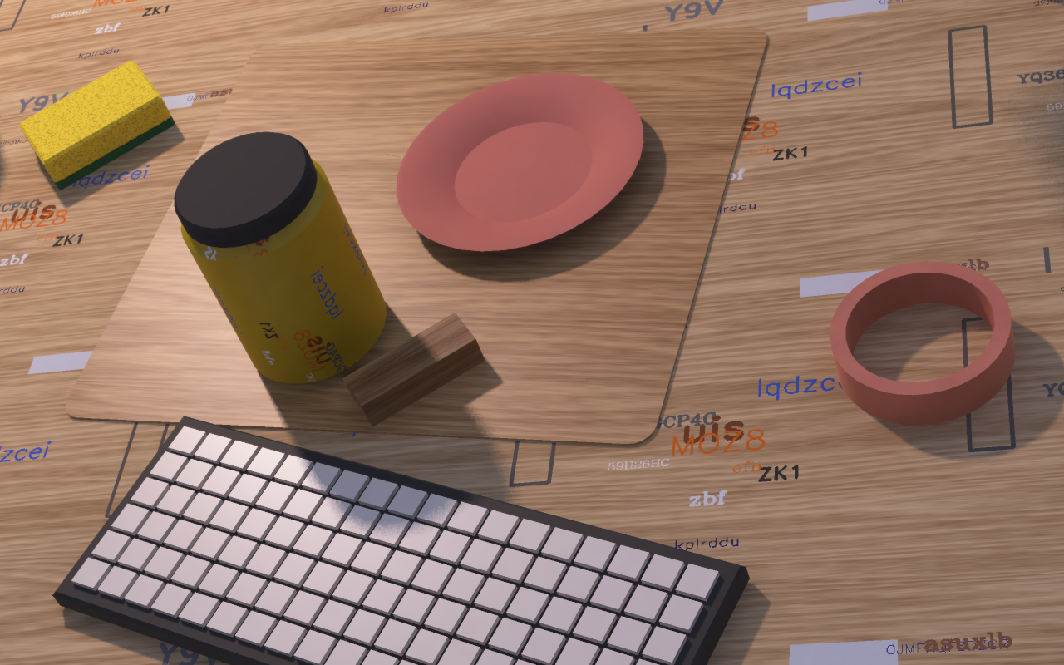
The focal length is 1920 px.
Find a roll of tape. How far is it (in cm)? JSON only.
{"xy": [937, 392], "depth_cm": 95.6}
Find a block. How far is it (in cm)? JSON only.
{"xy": [414, 369], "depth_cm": 106.9}
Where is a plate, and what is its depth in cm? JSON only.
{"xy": [519, 162], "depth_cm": 118.7}
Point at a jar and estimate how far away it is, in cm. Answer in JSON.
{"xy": [280, 257], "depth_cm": 103.4}
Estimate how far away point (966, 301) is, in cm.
101.3
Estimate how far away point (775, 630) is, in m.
0.915
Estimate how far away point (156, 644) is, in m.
1.012
